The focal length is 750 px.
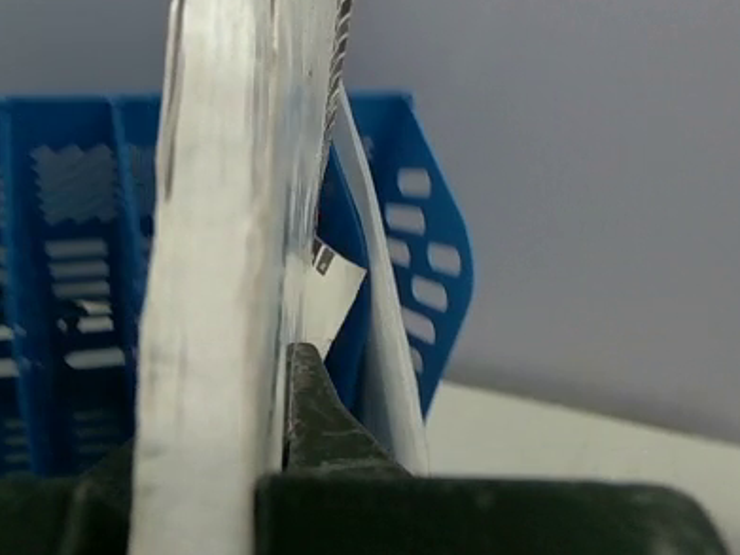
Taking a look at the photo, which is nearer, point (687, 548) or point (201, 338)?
point (687, 548)

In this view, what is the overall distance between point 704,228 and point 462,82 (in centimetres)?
21.0

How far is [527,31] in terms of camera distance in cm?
41.3

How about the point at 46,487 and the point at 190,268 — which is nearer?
the point at 46,487

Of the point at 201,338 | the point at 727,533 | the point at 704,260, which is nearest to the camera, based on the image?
the point at 201,338

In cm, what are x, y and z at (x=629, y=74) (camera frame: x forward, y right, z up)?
(43.3, 14.6, 11.4)

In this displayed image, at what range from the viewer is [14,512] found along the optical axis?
0.032 m

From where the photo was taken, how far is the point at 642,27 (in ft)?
1.340

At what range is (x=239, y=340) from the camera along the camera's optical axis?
2.56 inches

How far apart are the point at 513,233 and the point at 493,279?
5.6 centimetres

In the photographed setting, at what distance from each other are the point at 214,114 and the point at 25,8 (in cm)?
40.9

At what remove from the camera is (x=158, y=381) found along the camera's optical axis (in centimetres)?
6.2

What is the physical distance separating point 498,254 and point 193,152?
508 millimetres

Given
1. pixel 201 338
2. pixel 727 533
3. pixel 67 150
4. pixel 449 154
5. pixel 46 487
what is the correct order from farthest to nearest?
pixel 727 533, pixel 449 154, pixel 67 150, pixel 201 338, pixel 46 487

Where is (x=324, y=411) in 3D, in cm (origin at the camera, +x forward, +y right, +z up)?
(10.3, -0.6, -1.9)

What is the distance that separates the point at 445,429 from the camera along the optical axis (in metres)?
0.620

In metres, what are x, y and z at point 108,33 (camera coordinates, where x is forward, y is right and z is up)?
(0.419, -0.152, 0.142)

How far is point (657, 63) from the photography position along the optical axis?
426 mm

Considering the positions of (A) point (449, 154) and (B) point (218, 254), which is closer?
(B) point (218, 254)

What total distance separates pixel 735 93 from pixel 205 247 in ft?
1.459

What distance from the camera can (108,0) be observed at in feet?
1.324

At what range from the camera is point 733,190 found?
0.498 m

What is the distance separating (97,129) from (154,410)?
1.030ft
